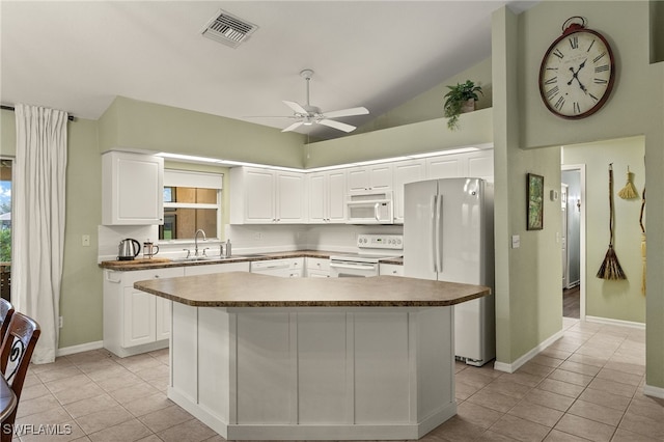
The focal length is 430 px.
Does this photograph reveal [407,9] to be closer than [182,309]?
No

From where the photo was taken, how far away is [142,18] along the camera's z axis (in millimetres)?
3281

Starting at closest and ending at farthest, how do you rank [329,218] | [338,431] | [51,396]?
[338,431] < [51,396] < [329,218]

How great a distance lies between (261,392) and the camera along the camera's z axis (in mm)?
2594

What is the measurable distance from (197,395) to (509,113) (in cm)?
341

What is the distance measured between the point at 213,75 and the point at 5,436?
11.7 feet

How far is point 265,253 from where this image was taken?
240 inches

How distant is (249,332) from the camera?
257cm

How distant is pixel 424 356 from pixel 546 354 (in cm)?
233

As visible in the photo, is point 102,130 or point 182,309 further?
point 102,130

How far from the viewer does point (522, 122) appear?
392cm

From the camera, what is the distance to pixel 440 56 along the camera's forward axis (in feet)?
14.9

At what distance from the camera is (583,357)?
415 cm

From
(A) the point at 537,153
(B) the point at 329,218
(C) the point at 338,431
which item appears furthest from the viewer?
(B) the point at 329,218

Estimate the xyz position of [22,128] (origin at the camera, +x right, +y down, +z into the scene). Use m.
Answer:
(-2.90, -0.87, 4.00)

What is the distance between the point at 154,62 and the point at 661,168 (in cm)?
424

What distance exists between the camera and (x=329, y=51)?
4129 millimetres

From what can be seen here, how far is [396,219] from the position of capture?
17.1ft

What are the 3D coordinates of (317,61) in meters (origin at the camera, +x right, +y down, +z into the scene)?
(-0.14, -1.60, 4.28)

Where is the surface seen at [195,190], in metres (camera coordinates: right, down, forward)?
(-1.78, -0.40, 5.58)

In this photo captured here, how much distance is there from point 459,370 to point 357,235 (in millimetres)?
2676

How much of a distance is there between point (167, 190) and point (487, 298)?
12.7 ft
